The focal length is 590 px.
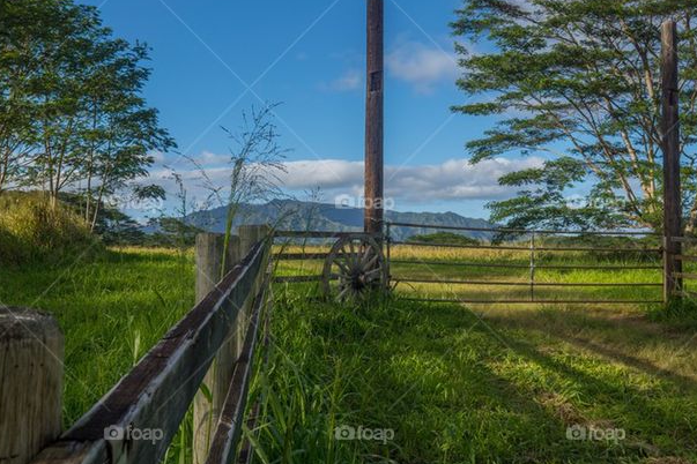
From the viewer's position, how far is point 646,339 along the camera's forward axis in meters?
7.56

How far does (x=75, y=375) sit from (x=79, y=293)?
3.90 meters

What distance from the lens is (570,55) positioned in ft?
52.6

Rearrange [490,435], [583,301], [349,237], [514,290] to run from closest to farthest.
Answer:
[490,435], [349,237], [583,301], [514,290]

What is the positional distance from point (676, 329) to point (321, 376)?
6.42 m

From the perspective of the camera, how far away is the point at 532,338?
715 centimetres

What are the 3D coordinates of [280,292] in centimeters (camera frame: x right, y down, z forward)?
(-68, 60, 588)

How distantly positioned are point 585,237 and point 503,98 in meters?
4.60

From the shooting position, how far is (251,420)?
7.39ft

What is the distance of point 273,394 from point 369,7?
7.31 meters

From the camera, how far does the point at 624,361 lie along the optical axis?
635cm

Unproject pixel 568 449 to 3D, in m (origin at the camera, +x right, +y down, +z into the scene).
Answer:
(1.42, 1.41, 3.88)

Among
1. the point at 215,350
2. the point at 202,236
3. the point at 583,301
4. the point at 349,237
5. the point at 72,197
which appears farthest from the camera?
the point at 72,197

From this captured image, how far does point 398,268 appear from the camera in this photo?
16.8m

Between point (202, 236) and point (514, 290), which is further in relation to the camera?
point (514, 290)

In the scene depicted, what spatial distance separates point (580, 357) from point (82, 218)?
9657mm

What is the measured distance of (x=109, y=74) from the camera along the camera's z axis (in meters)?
19.1

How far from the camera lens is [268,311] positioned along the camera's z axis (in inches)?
143

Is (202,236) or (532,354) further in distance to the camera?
(532,354)

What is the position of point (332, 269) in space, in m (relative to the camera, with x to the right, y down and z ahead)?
(-0.23, 0.54, 8.44)

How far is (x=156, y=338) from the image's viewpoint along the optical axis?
3.15 metres

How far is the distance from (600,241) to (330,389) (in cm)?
1505

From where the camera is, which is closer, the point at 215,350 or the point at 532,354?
the point at 215,350
